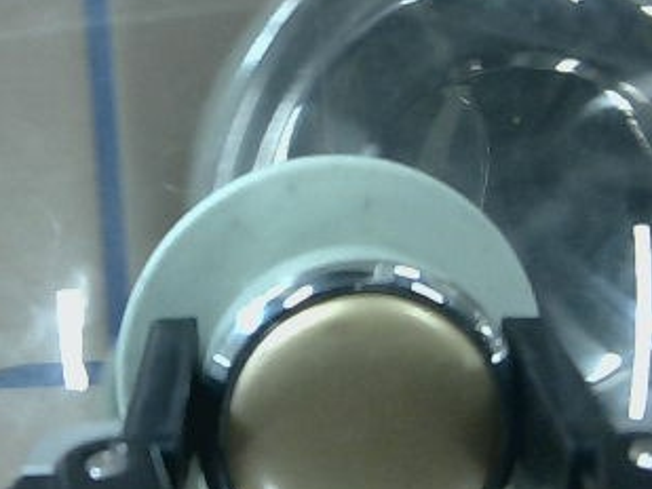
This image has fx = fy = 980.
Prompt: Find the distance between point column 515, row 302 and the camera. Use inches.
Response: Maybe 6.6 inches.

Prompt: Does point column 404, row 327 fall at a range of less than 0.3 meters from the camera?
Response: yep

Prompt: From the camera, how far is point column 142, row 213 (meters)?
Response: It's roughly 0.402 meters from the lens.

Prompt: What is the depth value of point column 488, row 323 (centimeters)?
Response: Approximately 14.5 centimeters.

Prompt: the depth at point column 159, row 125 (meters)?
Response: 0.384 meters.

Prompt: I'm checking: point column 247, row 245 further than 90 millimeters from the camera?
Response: yep

